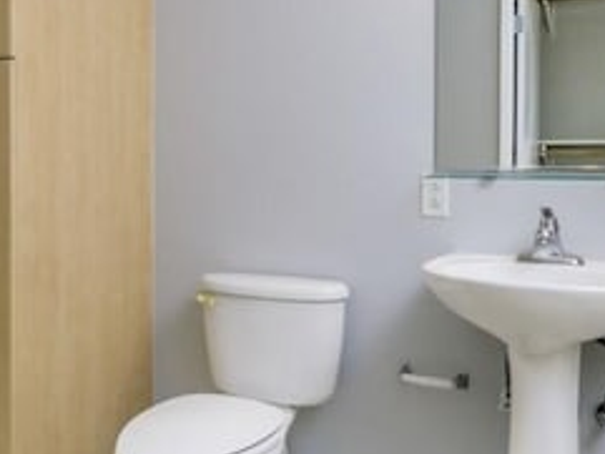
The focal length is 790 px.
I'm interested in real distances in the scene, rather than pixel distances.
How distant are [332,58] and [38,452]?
4.53ft

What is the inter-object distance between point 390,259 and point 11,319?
41.1 inches

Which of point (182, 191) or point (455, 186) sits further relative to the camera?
point (182, 191)

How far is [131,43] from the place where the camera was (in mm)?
2473

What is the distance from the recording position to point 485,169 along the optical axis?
212 centimetres

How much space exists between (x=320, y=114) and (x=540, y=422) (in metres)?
1.01

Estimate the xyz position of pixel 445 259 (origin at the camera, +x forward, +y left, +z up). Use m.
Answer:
(2.06, -0.36, -0.08)

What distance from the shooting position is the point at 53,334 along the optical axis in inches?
86.7

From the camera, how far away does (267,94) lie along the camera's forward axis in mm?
2375

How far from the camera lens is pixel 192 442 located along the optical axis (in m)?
1.86

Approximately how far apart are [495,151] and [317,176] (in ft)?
1.67

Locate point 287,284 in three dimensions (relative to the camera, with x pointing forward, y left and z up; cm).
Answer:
(221, 5, -16)

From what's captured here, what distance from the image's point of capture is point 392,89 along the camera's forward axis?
221cm

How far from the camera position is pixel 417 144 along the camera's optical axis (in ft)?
7.16

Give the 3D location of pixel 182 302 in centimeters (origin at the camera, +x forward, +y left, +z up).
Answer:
(257, 40, -24)

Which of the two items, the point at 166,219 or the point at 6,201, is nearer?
the point at 6,201

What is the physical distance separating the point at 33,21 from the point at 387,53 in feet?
3.20

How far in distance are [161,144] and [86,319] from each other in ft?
2.06

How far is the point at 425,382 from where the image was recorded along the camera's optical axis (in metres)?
2.18

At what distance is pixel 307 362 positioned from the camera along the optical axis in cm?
220

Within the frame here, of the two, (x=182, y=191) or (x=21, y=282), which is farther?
(x=182, y=191)
